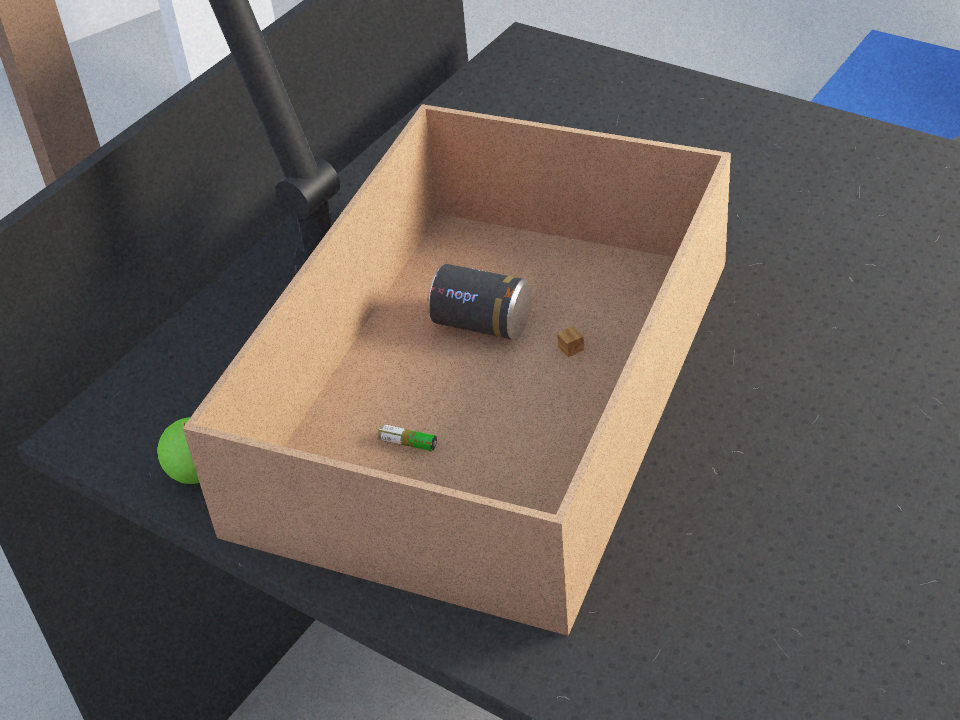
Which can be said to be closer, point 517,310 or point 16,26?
point 517,310

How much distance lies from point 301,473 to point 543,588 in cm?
26.0

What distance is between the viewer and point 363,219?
1705 millimetres

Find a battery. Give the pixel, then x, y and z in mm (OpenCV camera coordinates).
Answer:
(407,437), at (-81, 87, 1602)

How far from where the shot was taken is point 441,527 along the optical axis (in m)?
1.37

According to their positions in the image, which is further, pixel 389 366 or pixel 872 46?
pixel 872 46

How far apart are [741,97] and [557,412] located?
689 millimetres

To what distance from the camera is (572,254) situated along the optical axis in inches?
72.46

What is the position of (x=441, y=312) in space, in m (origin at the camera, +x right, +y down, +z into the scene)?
(-0.046, -0.057, 1.714)

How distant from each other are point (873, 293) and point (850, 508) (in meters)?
0.35

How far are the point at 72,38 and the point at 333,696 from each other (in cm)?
250.8

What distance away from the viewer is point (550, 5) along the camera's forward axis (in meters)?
4.18

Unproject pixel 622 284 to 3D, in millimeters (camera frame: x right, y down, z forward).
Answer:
(178, -94, 1790)

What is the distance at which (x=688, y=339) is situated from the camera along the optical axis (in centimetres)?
168.2

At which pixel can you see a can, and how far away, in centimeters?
(479,301), 169.1 centimeters

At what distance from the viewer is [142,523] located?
1592mm

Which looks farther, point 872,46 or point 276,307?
point 872,46

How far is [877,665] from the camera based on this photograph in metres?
1.36

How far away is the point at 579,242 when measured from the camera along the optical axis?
1.86 metres
